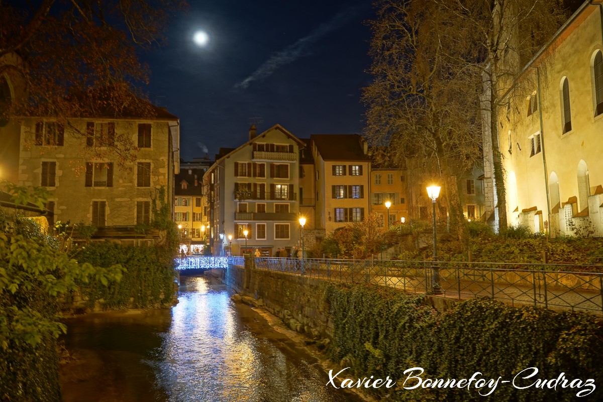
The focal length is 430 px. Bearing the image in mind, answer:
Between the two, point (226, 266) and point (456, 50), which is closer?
point (456, 50)

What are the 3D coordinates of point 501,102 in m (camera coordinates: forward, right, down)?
(26.75, 12.29, -6.07)

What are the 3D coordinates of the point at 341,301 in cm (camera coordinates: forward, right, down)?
(1597, 147, 370)

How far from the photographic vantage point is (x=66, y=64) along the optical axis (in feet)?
39.9

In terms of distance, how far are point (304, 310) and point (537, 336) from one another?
13.7 m

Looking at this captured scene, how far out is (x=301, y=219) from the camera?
25.8 metres

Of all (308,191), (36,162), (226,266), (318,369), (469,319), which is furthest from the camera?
(308,191)

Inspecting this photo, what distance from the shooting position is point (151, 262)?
91.2ft

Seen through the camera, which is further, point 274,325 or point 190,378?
point 274,325

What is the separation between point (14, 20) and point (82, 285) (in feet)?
58.4

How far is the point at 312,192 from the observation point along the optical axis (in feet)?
186

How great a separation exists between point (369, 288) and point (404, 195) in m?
39.7

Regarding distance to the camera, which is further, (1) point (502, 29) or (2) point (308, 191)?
(2) point (308, 191)

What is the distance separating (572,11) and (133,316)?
98.7 ft

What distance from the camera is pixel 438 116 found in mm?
25375

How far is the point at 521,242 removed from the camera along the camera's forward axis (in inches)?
804

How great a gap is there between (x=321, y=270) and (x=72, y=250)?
43.2ft

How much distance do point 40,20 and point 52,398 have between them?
29.1 feet

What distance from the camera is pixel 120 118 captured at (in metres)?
30.7

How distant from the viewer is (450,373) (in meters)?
10.0

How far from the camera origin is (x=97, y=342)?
18.8m

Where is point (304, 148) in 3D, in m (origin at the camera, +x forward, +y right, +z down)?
(55.47, 0.35, -6.70)

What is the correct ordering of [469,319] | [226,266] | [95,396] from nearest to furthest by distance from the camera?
[469,319] → [95,396] → [226,266]
